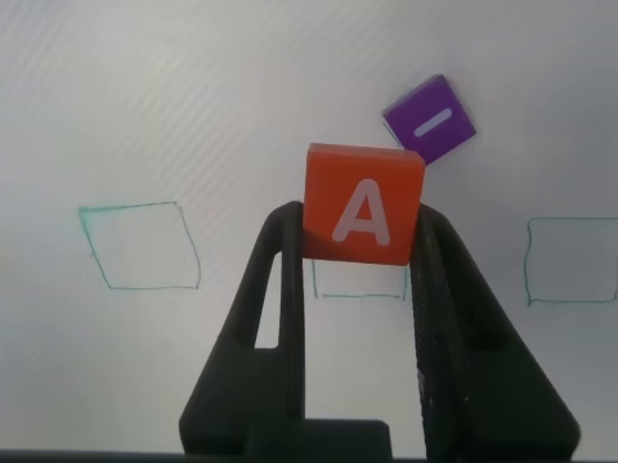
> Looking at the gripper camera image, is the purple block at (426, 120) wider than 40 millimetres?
No.
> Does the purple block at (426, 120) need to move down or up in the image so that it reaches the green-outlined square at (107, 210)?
down
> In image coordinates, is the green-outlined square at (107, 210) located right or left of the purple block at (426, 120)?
left
